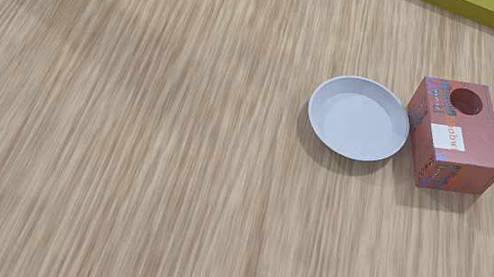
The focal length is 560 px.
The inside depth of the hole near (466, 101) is 13 mm.
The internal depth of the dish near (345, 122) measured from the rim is 9 mm.
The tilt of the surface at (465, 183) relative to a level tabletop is 90°.
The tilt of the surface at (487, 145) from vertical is 90°.
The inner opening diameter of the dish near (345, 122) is 63 mm.
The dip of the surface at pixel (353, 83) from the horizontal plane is 55°.
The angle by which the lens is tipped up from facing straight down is 33°.
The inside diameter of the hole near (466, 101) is 21 mm.
